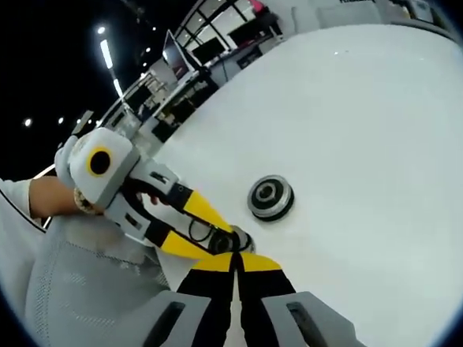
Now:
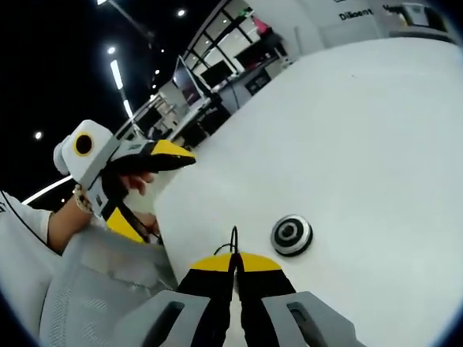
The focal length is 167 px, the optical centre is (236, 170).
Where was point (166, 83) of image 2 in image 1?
[157, 60]
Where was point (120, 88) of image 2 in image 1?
[109, 67]
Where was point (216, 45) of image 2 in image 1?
[209, 23]
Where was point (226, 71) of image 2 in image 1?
[219, 48]
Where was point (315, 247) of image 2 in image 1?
[295, 213]
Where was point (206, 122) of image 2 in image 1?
[195, 98]
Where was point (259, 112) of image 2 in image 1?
[247, 84]
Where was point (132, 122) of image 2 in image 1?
[122, 101]
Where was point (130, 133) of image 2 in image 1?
[120, 112]
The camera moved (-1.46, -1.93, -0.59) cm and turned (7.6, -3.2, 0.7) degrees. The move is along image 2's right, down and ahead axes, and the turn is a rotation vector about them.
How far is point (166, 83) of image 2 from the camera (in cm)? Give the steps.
Same point in image 1: (157, 60)
Lens distortion: too large to triangulate
Depth by eye: about 450.7 cm
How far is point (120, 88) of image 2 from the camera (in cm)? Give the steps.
Same point in image 1: (109, 67)
Lens distortion: too large to triangulate
Depth by eye: about 266.5 cm
